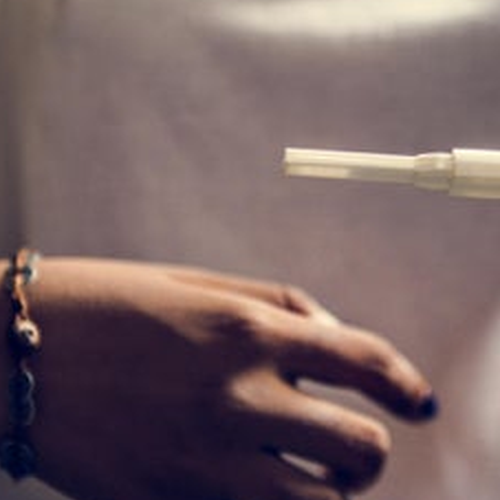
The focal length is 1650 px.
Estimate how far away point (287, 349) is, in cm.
49.3
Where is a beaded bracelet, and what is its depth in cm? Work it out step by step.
Pixel: (20, 373)
Edge pixels: (18, 479), (23, 250)
Span in the image = sqrt((23 - 18)**2 + (479 - 250)**2) = 229 px
Actual span ~ 7.0 cm
Distance = focal length * actual span / span in the image = 1650 * 7.0 / 229 = 50.4 cm
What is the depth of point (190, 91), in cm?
58.7
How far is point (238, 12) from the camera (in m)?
0.588
